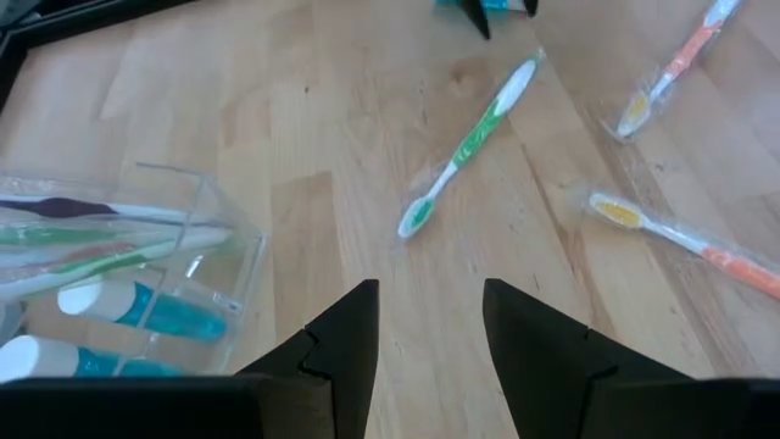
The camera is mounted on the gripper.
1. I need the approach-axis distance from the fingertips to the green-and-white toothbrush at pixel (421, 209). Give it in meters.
0.147m
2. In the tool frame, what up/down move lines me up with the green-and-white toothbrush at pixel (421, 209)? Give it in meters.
down 0.023m
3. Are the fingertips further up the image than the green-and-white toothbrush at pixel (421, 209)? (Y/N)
N
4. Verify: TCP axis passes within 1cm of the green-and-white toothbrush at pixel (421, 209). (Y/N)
N
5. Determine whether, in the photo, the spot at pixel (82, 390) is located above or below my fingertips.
below
